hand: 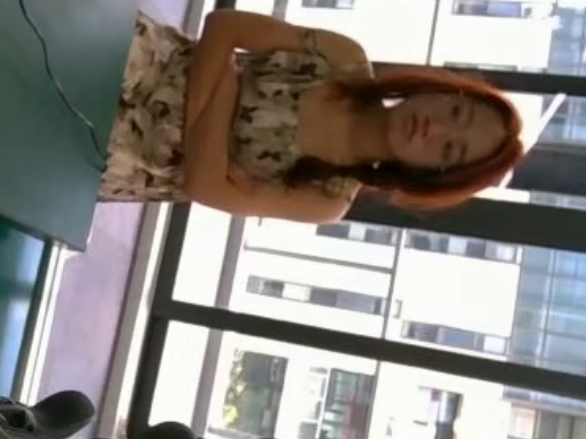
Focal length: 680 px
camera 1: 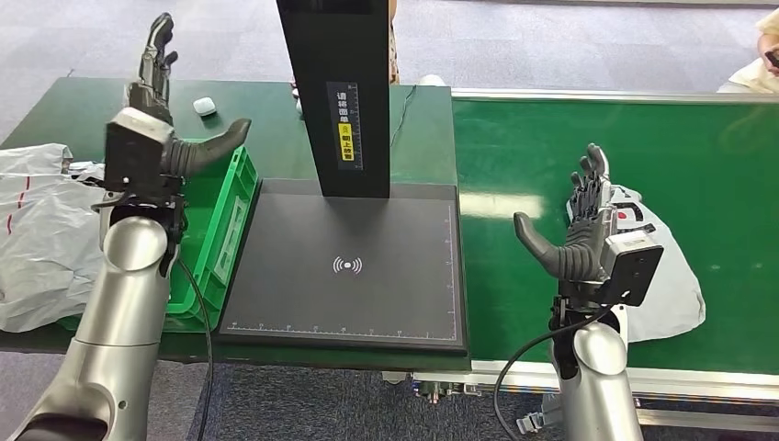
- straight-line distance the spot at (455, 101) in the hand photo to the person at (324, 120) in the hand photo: 19.8cm
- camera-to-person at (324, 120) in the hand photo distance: 114.5cm
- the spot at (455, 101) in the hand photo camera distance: 108.8cm
